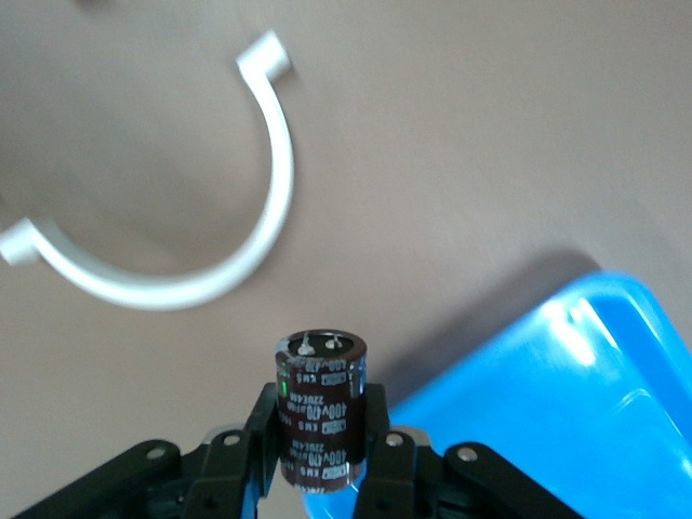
what is distance between pixel [306, 277] and the capacitor near [320, 409]
Report lengths in mm. Digits only. 145
